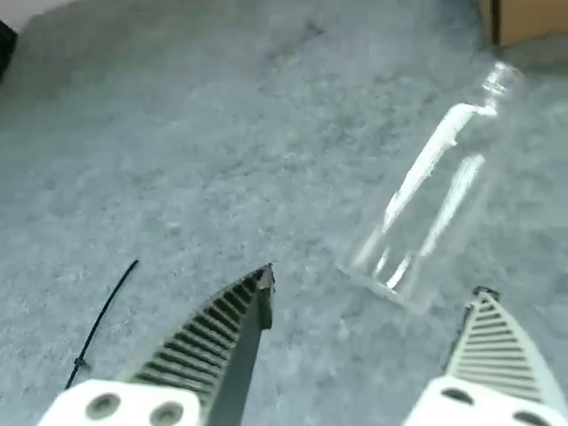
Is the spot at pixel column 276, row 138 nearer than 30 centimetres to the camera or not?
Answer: Yes.
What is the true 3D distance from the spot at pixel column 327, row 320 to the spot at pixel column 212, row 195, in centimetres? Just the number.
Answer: 11.1
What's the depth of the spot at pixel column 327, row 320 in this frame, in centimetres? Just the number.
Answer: 19.5
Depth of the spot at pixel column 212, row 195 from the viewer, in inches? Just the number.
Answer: 10.1
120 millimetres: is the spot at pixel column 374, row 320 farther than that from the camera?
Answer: Yes.
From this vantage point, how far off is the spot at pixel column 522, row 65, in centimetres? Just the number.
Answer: 18.8
